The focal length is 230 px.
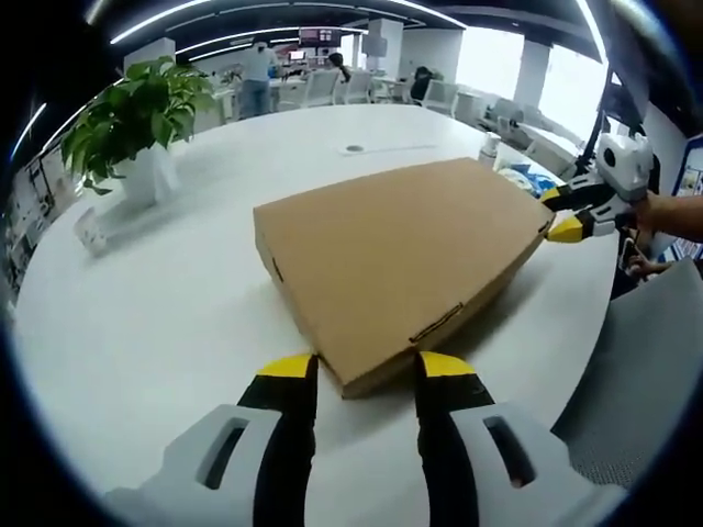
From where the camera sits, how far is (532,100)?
9.426ft

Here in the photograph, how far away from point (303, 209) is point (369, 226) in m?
0.052

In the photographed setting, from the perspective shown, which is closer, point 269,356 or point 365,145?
point 269,356

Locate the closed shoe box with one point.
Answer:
(401, 253)

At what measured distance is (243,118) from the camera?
7.136 ft

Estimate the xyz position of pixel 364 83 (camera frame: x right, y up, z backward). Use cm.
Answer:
(3.0, 225.0, -244.6)

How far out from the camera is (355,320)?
112 millimetres

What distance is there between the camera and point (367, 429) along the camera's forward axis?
144 millimetres

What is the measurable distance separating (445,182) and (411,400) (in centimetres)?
20.2

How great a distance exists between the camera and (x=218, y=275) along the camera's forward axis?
9.29 inches

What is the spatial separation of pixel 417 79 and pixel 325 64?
4.252 ft

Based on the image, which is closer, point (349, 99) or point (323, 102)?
point (323, 102)

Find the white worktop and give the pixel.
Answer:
[143, 318]

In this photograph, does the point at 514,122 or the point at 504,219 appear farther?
the point at 514,122

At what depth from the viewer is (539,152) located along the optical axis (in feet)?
6.077

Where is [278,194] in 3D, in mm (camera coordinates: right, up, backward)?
(-135, 99, -352)

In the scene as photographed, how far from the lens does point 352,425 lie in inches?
5.76

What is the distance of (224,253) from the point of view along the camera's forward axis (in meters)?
0.259

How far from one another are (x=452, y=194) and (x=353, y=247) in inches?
4.52
